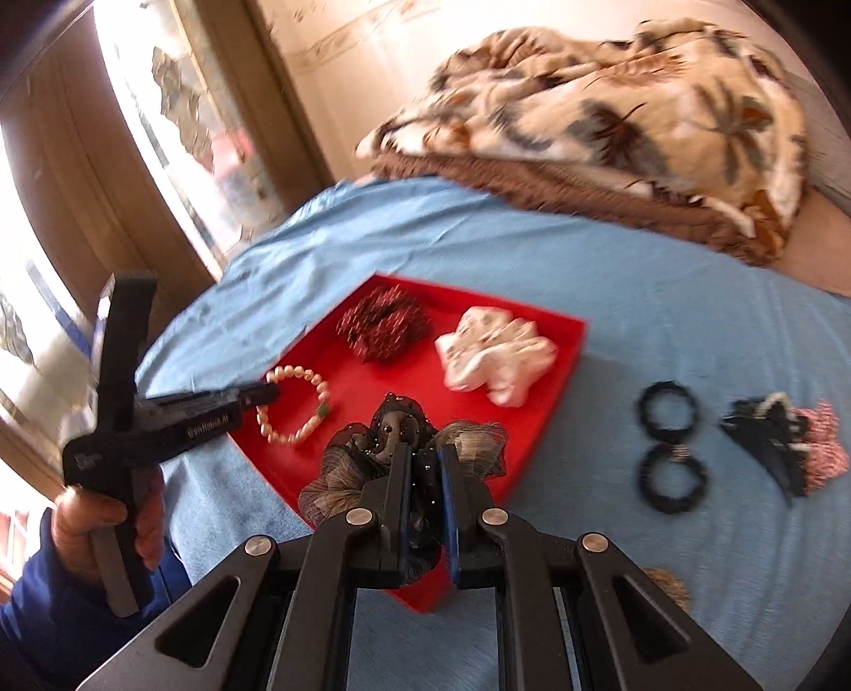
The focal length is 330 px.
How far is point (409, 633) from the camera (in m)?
0.145
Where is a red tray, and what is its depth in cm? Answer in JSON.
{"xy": [359, 387], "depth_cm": 28.8}
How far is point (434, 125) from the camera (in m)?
0.516
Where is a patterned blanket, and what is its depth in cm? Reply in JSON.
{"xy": [633, 125], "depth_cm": 26.1}
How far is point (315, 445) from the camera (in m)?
0.255
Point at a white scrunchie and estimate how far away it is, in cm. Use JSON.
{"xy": [492, 348], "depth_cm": 22.3}
